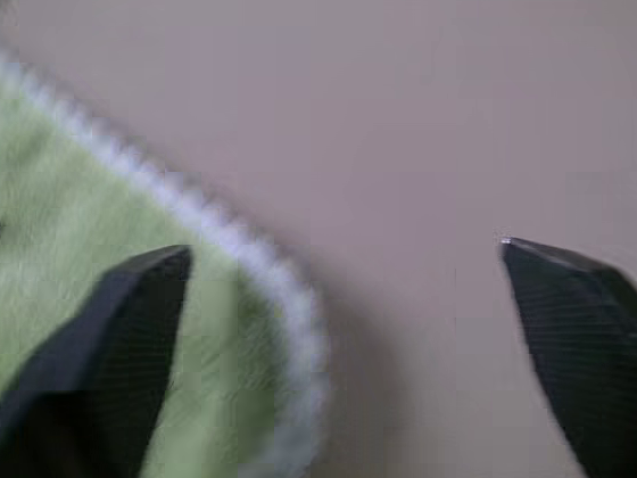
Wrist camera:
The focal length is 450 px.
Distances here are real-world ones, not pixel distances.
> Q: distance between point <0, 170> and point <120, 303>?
About 11.1 centimeters.
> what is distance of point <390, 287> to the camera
About 12.5 centimeters.
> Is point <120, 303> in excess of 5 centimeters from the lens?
Yes.
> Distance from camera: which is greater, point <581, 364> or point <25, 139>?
Point <25, 139>.
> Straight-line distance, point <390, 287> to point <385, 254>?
About 1.0 centimeters.
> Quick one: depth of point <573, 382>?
About 7.7 centimeters.
